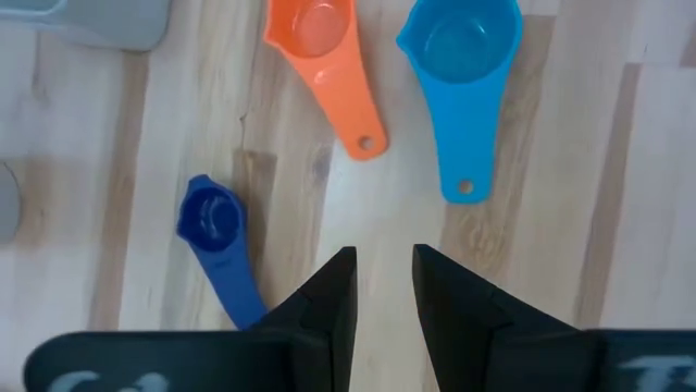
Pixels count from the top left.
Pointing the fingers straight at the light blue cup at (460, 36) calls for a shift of six centimetres to the right and eight centimetres up.
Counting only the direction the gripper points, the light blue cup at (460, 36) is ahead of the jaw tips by sixteen centimetres.
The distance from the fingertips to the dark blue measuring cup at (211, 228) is twenty-one centimetres.
